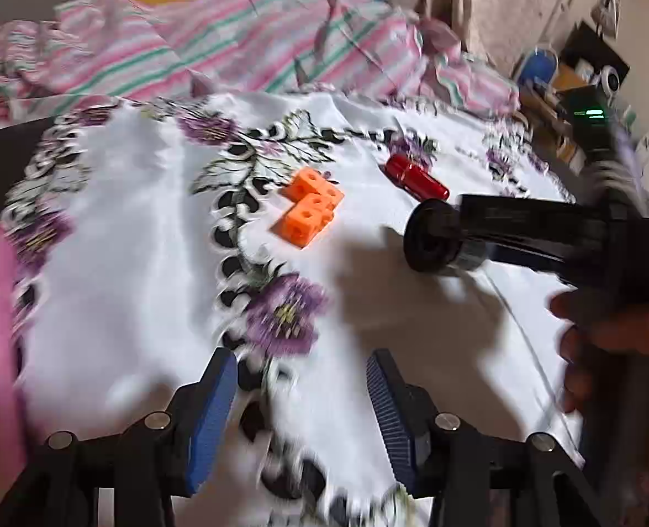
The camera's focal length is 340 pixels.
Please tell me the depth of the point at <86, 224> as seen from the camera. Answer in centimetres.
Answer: 19.7 cm
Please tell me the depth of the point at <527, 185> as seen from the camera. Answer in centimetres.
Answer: 46.1 cm
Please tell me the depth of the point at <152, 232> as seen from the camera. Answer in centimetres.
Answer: 21.4 cm
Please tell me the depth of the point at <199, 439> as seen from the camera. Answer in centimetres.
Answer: 7.1 cm
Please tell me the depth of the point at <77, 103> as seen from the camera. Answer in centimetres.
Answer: 35.9 cm
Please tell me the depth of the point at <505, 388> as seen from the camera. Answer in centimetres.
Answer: 21.1 cm
